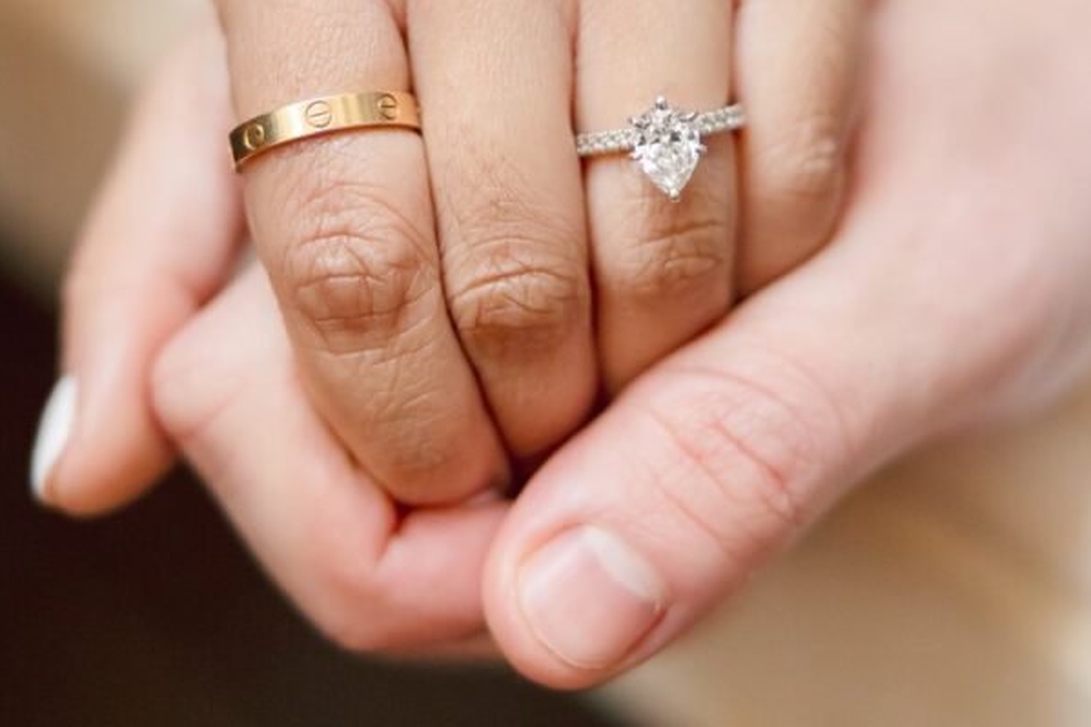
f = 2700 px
| the gold band ring tip-to-tip length (centimeters) | 2 |
